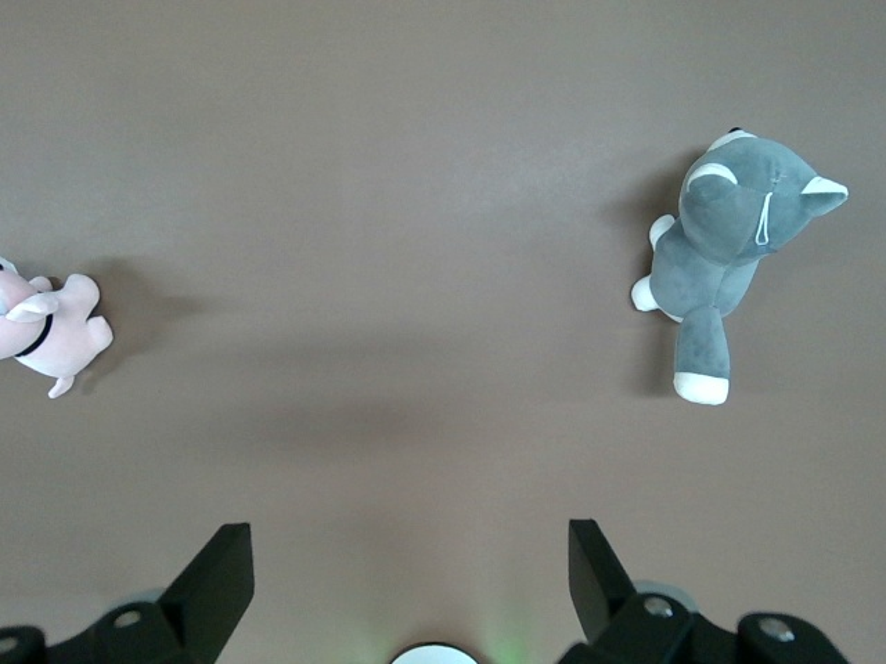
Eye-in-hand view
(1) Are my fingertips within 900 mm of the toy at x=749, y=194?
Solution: yes
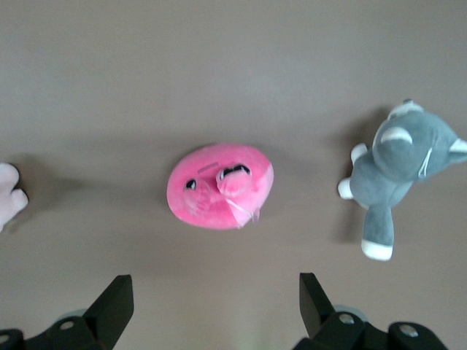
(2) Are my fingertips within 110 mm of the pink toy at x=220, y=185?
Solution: no
